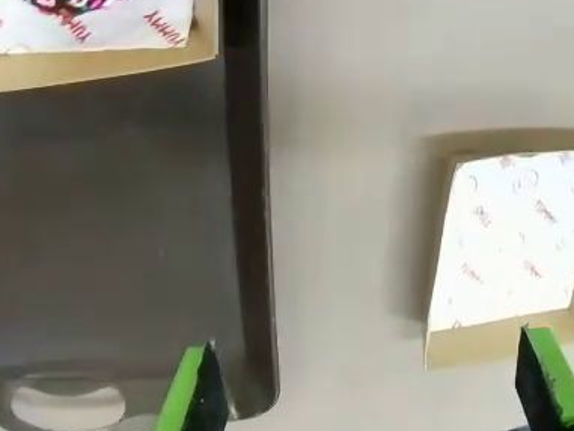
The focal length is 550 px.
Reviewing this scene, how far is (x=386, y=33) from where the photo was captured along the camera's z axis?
0.833 feet

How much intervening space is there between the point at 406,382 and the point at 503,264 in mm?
112

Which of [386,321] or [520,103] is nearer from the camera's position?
[520,103]

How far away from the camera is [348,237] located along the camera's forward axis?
0.308m

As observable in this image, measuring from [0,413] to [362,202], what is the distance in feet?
0.920

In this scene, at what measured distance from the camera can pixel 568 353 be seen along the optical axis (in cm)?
38.9

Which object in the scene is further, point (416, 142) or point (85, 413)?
point (85, 413)

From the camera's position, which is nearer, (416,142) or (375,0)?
(375,0)

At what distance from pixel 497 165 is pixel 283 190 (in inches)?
4.85

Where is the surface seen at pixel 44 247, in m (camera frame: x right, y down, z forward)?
(-0.136, 0.019, 0.286)

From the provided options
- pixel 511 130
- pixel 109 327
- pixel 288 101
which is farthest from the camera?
pixel 109 327

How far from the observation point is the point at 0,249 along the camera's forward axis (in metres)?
0.283

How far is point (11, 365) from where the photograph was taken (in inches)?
12.78

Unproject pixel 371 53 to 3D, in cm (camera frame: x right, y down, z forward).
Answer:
(4.1, -8.0, 25.8)

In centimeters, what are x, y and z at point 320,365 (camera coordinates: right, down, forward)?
(2.0, 10.0, 35.4)

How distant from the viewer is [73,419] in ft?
1.113

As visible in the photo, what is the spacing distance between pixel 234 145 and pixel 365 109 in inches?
2.71

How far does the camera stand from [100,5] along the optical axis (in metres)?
0.199

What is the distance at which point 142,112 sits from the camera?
25.6 cm

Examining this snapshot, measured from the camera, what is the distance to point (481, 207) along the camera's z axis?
0.308m

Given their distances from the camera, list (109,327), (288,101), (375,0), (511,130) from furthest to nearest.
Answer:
(109,327), (511,130), (288,101), (375,0)

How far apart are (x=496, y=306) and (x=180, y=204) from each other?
220mm

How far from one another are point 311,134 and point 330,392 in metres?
0.190
